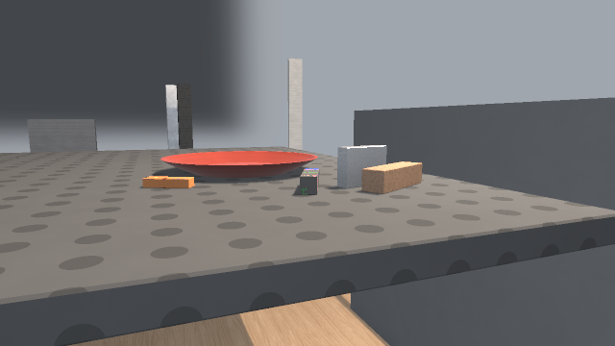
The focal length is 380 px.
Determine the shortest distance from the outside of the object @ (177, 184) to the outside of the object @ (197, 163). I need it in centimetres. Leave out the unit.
3.2
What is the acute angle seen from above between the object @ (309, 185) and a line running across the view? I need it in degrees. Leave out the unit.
86
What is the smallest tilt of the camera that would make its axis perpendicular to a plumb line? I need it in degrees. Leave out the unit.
8
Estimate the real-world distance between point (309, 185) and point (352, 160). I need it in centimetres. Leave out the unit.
7.4
